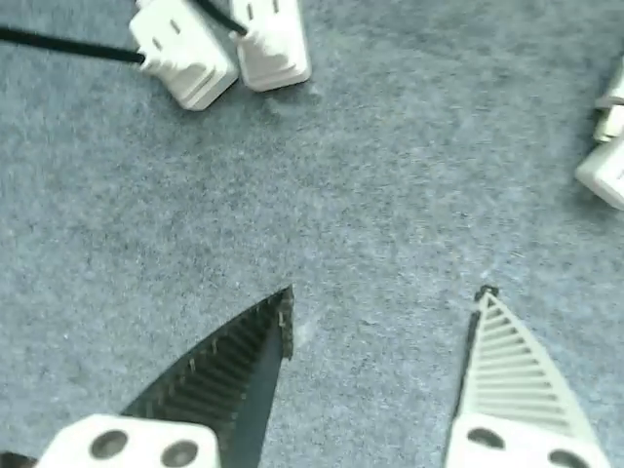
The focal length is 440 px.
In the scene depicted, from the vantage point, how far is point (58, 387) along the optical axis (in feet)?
0.977

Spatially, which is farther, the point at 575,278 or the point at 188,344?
the point at 188,344

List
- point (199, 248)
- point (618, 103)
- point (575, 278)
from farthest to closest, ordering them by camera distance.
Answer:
point (199, 248)
point (575, 278)
point (618, 103)

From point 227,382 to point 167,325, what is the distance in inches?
7.59

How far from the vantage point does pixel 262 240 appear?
0.804 feet

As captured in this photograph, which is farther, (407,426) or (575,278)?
(407,426)

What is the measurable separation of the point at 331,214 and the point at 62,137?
0.514 feet

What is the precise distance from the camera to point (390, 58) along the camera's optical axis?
208mm

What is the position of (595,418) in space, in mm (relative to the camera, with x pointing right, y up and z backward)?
(156, -101, -241)

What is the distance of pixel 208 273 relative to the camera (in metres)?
0.256

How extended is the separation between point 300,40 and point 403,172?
7.9 centimetres

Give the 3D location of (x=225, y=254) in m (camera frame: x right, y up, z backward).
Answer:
(-0.049, -0.012, -0.251)

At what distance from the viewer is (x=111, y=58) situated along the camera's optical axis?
0.520 ft

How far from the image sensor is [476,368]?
9.3 cm

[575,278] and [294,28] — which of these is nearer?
[294,28]

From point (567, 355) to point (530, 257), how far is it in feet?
0.193

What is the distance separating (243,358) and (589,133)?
7.55 inches

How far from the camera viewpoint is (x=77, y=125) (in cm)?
24.5

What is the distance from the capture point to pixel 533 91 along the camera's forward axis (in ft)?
0.664

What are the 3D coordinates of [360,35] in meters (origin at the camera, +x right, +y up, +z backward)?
(0.023, 0.093, -0.208)

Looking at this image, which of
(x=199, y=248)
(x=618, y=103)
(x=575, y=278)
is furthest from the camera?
(x=199, y=248)

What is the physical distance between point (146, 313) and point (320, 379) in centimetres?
11.3

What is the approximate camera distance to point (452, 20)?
20.0 centimetres
